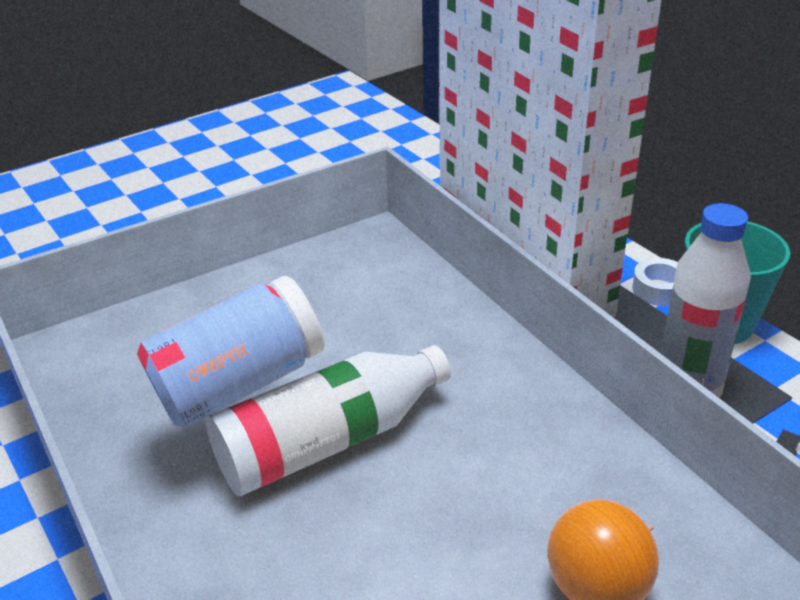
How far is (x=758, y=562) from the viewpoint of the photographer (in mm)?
610

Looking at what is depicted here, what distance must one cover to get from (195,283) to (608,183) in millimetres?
399

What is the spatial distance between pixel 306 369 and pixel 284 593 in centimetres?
21.9

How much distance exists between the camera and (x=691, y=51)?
2921 millimetres

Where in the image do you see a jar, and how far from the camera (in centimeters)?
(231, 350), 63.1 centimeters

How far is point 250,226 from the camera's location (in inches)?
35.06

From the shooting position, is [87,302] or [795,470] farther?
[87,302]

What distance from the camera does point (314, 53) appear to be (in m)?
2.990

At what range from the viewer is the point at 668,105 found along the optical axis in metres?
2.620

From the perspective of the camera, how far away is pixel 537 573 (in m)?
0.608

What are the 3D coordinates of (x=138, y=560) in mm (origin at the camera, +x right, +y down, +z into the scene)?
(-176, 175, 625)

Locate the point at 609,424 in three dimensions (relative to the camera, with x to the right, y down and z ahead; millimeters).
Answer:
(161, 96, 715)

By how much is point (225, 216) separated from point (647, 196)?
156.5 cm

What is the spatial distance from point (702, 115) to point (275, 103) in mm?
1710

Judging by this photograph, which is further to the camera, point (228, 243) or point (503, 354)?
point (228, 243)

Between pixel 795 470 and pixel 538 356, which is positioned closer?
pixel 795 470

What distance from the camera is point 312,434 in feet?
2.145

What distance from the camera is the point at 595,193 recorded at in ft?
2.292
